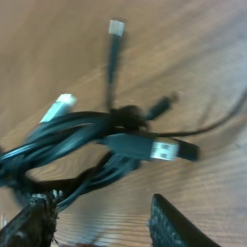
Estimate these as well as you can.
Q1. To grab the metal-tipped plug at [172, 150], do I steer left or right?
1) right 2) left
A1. 1)

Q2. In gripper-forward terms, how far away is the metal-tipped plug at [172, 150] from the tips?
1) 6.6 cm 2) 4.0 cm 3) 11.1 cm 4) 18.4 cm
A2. 2)

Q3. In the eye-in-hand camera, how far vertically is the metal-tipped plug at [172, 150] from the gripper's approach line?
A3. Up: 0.2 cm.

